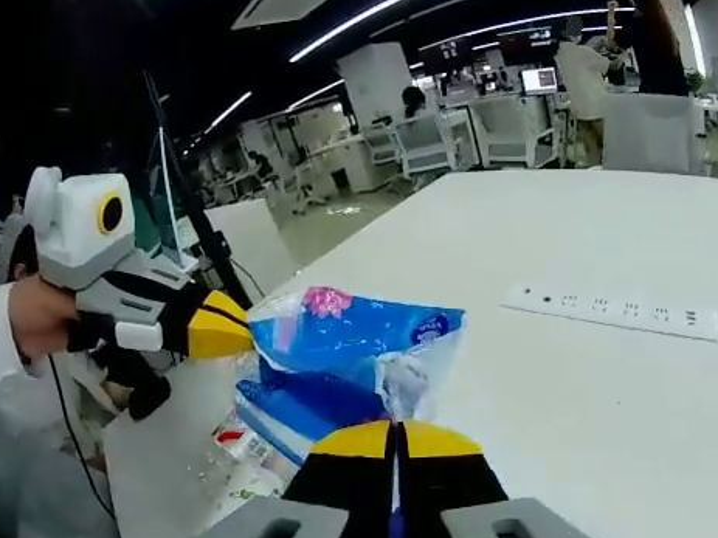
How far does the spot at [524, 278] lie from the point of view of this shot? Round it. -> 42 cm
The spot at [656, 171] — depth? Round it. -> 87 cm
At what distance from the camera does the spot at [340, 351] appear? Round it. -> 18 cm
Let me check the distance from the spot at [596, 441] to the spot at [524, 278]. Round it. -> 27 cm
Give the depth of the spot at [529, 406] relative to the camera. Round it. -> 25 cm
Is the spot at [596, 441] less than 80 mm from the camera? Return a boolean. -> false
